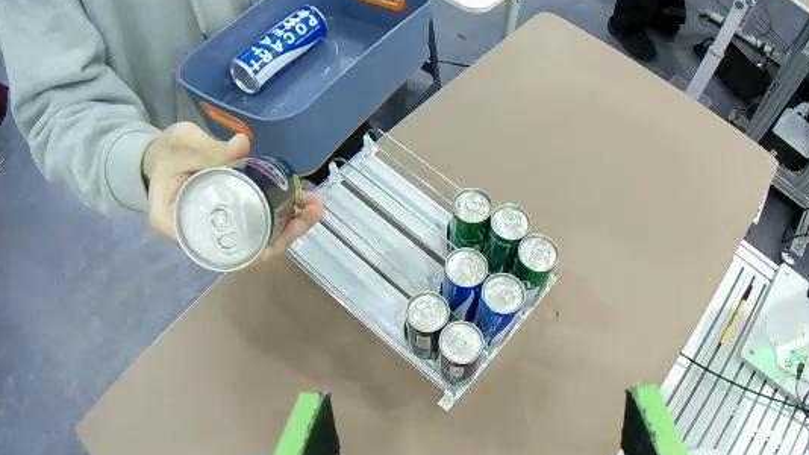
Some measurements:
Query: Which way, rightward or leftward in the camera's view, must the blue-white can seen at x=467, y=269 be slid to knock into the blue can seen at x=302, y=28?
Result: Leftward
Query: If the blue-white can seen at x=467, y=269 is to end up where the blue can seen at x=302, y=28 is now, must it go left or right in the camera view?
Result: Left
